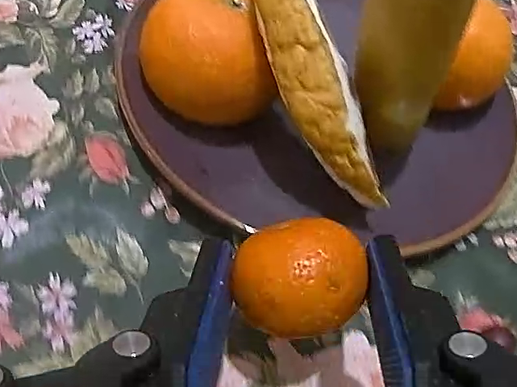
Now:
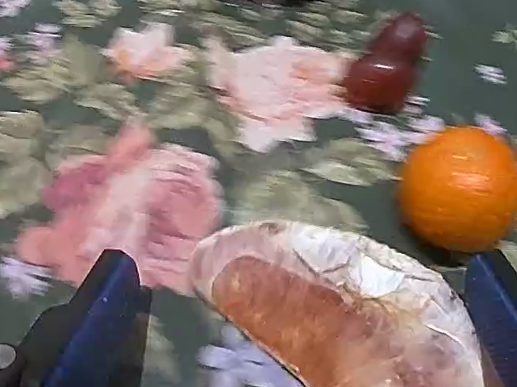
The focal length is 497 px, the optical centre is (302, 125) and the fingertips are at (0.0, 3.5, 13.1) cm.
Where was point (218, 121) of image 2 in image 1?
out of view
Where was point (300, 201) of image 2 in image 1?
out of view
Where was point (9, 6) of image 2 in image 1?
[4, 227]
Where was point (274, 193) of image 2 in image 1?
out of view
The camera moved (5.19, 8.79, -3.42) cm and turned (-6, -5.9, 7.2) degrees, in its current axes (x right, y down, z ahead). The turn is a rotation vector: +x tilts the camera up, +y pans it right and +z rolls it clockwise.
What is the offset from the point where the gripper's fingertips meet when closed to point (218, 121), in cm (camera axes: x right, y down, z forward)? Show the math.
Match in image 1: out of view, so can't triangulate
Depth ~ 16.5 cm
Right of the camera = (x - centre x) * depth / focal length = (218 - 302) * 16.5 / 497 = -2.8 cm
Down from the camera = (y - centre y) * depth / focal length = (121 - 125) * 16.5 / 497 = -0.1 cm
Offset = (right, down, depth) - fingertips = (-2.8, -0.1, 16.5) - (0.0, 3.5, 13.1) = (-2.8, -3.6, 3.4) cm
Between the fingers? no
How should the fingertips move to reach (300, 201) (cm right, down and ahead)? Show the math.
Match in image 1: out of view, so can't triangulate
Depth ~ 14.8 cm
Right of the camera = (x - centre x) * depth / focal length = (300 - 302) * 14.8 / 497 = -0.1 cm
Down from the camera = (y - centre y) * depth / focal length = (201 - 125) * 14.8 / 497 = 2.3 cm
Offset = (right, down, depth) - fingertips = (-0.1, 2.3, 14.8) - (0.0, 3.5, 13.1) = (-0.1, -1.2, 1.7) cm
Between the fingers? no
